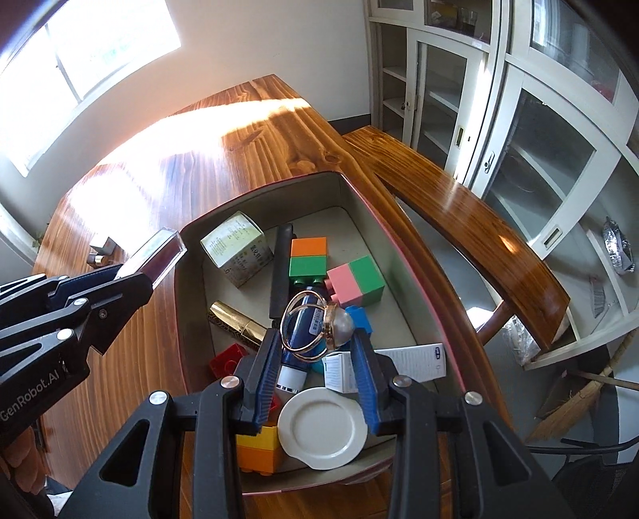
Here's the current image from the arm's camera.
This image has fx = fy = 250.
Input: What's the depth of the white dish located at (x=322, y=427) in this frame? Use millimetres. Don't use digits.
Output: one hundred fifty-two millimetres
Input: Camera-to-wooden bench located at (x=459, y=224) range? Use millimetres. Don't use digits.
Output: five hundred eighty-six millimetres
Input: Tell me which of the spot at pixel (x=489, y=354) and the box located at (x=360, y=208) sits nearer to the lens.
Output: the box located at (x=360, y=208)
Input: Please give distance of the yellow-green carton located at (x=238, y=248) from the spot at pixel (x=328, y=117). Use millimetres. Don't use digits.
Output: one thousand four hundred sixty millimetres
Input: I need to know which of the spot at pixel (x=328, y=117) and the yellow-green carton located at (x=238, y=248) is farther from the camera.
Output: the spot at pixel (x=328, y=117)
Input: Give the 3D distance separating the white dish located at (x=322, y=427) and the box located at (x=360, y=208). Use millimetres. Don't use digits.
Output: one hundred eighty-five millimetres
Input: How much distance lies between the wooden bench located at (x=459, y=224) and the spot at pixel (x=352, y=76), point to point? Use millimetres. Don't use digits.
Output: one thousand one hundred twenty-seven millimetres
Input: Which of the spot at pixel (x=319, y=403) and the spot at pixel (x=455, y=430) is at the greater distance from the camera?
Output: the spot at pixel (x=319, y=403)
